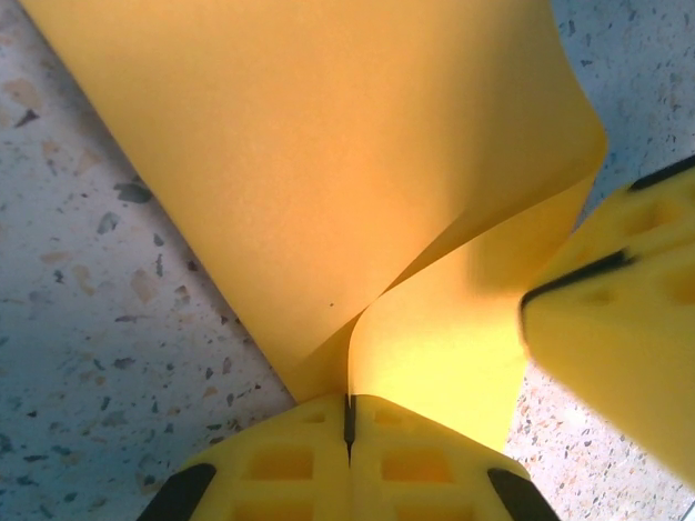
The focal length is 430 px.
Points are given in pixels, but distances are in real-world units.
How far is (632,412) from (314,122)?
0.242 feet

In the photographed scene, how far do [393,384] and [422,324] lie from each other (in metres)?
0.015

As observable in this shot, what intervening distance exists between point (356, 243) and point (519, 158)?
0.047 metres

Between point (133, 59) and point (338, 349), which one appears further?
point (338, 349)

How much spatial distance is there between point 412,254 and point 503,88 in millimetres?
42

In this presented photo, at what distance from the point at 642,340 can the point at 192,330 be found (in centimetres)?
7.3

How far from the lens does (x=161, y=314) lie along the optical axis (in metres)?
0.072

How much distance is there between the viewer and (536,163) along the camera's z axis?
0.105 meters

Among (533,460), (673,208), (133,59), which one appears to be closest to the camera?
(133,59)

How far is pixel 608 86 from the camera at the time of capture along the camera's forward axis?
0.375ft

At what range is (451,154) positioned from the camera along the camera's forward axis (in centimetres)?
9.2

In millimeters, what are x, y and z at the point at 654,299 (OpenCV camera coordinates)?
(49, 6, 68)

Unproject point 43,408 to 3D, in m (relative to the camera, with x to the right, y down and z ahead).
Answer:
(-0.047, 0.023, 0.066)

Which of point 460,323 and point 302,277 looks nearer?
point 302,277

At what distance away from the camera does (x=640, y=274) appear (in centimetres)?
7.3

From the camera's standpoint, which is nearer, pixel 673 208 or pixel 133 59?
pixel 133 59

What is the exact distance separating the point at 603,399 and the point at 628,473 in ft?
0.420

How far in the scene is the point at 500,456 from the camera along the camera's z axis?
0.216ft

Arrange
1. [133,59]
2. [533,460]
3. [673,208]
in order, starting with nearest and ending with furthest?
[133,59] → [673,208] → [533,460]

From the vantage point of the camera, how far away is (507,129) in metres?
0.098

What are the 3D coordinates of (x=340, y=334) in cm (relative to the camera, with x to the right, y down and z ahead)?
(-0.1, 1.5, 8.8)

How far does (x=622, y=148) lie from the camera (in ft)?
0.403

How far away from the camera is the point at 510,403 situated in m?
0.120
